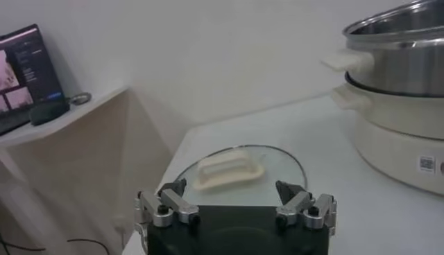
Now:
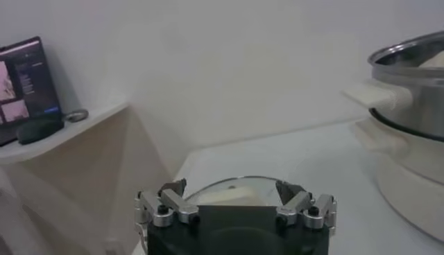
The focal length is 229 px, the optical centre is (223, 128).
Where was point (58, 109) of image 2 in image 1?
[61, 94]
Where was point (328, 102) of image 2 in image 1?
[315, 76]
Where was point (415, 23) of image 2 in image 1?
out of view
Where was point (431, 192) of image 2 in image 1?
[391, 140]
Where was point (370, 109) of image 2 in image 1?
[345, 75]
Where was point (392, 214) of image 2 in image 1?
[365, 166]
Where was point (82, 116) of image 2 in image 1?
[86, 99]
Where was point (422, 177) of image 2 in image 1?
[384, 129]
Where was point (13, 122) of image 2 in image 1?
[18, 109]
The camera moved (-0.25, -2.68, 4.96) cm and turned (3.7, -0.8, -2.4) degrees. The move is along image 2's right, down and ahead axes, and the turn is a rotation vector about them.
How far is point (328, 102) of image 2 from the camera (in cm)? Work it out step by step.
Same point in image 1: (315, 76)
Lens distortion: small
Corrected for the turn = (315, 76) rotated by (-3.7, 0.8, 2.4) degrees = (319, 95)
Disparity in x = 319 − 328 = -9 px, too small to triangulate
Estimated depth ≈ 63.6 cm
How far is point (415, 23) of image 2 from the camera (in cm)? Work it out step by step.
Same point in image 1: out of view, so can't triangulate
Estimated depth ≈ 54.3 cm
